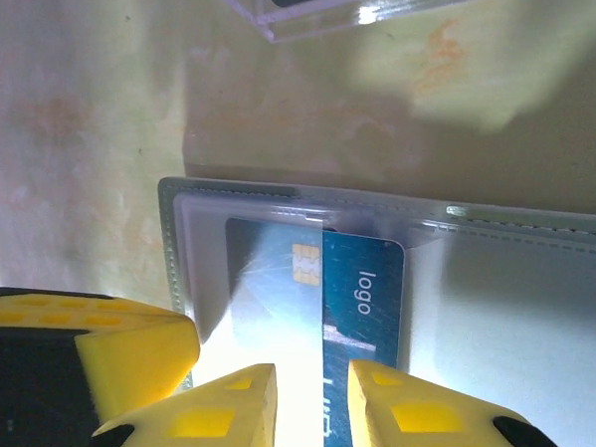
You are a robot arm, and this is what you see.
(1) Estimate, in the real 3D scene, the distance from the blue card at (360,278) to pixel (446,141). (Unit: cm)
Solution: 3.8
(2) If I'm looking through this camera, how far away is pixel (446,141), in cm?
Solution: 8.8
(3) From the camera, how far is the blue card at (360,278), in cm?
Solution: 9.6
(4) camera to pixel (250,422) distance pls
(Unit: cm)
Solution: 6.4
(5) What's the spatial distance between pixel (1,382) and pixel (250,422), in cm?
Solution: 7.0
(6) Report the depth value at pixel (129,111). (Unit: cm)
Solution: 15.4
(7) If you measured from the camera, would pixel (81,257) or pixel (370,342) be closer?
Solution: pixel (370,342)
